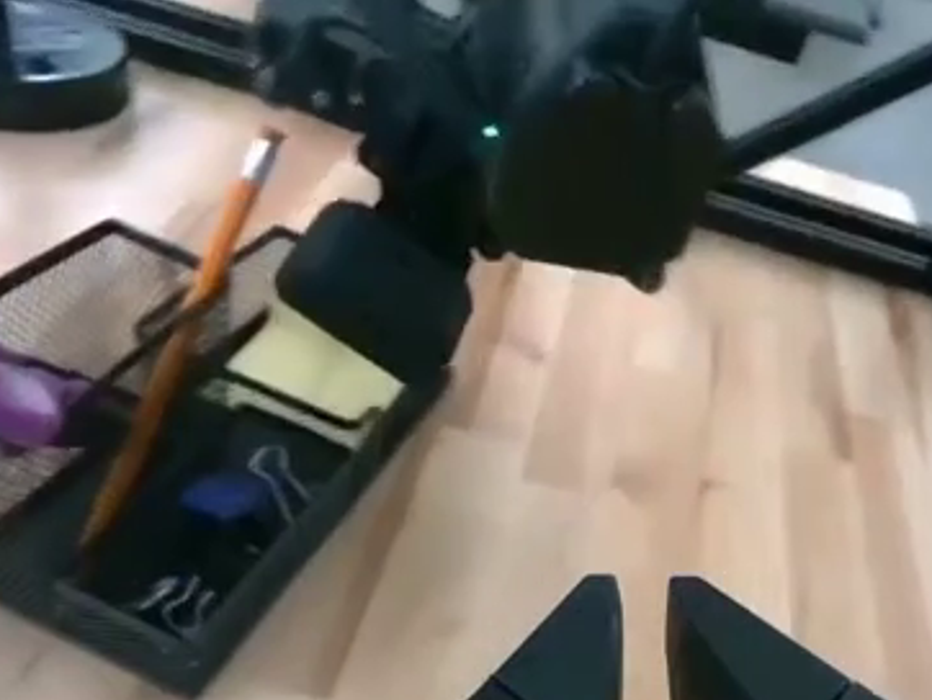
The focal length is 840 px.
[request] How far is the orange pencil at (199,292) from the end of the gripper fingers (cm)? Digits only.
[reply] 24.0
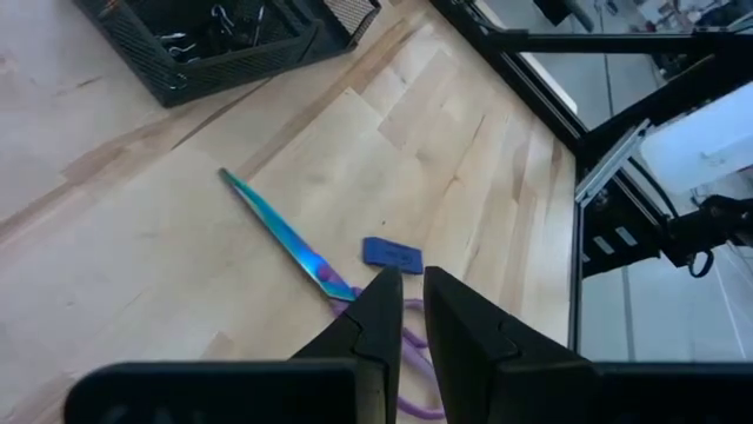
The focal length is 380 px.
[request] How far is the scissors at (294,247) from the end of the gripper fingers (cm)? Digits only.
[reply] 14.5
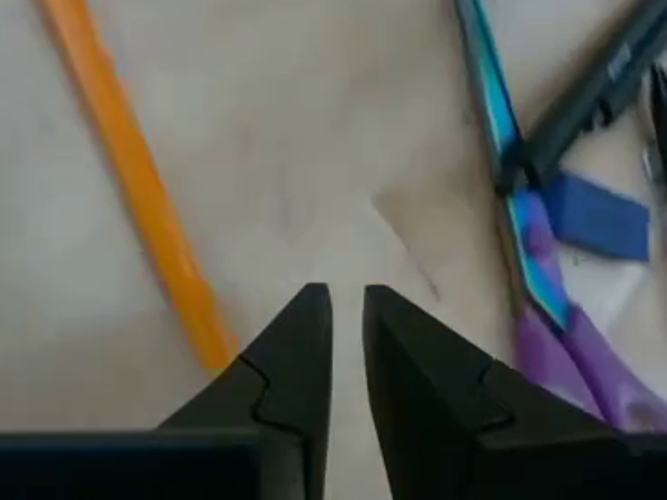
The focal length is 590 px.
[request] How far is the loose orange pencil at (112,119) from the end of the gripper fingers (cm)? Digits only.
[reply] 5.9
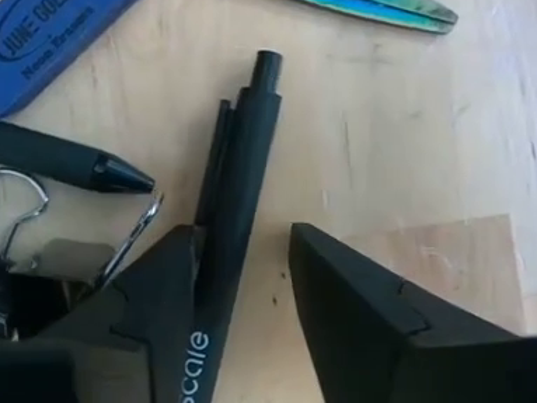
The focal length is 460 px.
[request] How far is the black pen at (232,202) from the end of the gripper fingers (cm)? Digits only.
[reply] 3.1
